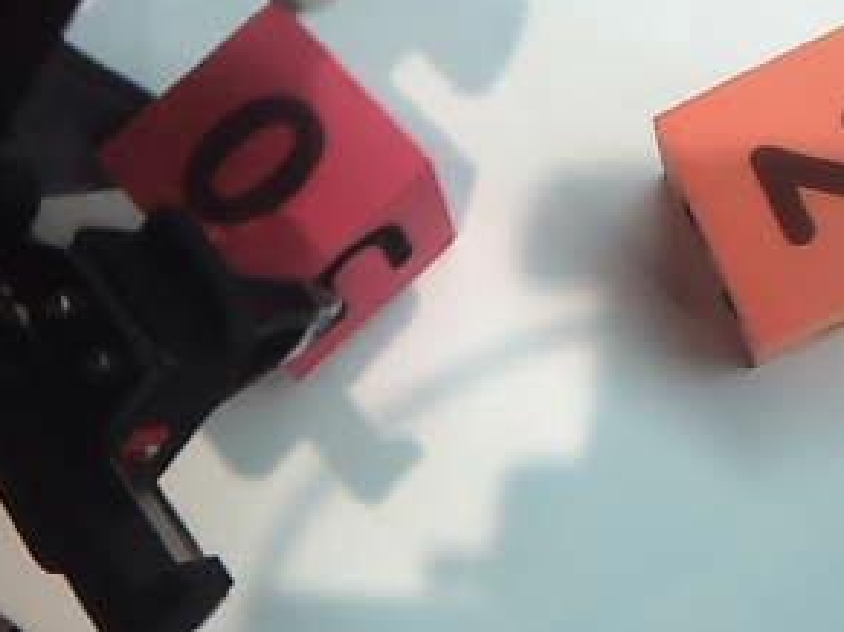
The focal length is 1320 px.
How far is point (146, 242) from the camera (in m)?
0.199
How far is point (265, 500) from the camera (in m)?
0.318
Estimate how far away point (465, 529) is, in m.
0.308
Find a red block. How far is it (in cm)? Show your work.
Pixel: (268, 143)
Edges: (185, 77), (390, 295)
Span in the image = √((390 - 185)² + (295 - 77)²) = 299 px
True span ≈ 6.6 cm
Distance = focal length × true span / span in the image = 1320 × 6.6 / 299 = 29.1 cm
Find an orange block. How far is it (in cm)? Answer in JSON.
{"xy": [822, 172], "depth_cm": 25.2}
